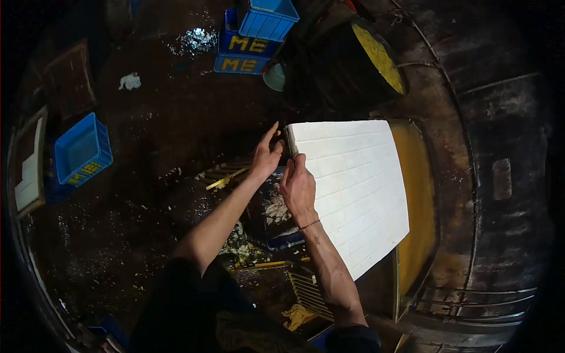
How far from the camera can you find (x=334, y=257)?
0.327 metres

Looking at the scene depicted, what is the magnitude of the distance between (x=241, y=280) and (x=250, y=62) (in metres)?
1.788

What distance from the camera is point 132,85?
95.0 cm

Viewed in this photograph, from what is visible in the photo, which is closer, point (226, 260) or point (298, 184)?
point (298, 184)

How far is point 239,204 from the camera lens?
361 mm

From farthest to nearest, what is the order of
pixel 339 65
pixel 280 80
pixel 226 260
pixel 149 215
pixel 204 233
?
pixel 280 80
pixel 226 260
pixel 149 215
pixel 339 65
pixel 204 233

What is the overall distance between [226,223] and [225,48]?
1382 mm

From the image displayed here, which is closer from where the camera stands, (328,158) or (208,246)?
(208,246)

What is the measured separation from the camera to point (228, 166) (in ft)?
4.214

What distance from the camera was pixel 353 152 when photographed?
528 mm

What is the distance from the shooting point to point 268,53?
1288mm

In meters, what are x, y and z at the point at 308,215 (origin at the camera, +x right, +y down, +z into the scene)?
(0.052, 0.074, 0.351)

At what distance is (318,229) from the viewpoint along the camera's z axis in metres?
0.342

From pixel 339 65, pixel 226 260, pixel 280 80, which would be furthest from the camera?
pixel 280 80

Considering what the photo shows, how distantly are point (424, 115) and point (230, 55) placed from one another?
5.622 feet

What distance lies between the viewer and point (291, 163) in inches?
15.81

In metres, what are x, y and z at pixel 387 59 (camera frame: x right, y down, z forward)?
(0.672, -0.752, 0.823)

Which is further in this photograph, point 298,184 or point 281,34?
point 281,34

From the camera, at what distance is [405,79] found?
2.822 feet

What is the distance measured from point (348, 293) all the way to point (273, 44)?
1.601m

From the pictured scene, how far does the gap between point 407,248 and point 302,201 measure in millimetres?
1209

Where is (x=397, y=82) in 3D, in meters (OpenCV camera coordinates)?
(0.675, -0.559, 0.797)

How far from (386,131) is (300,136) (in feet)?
1.438
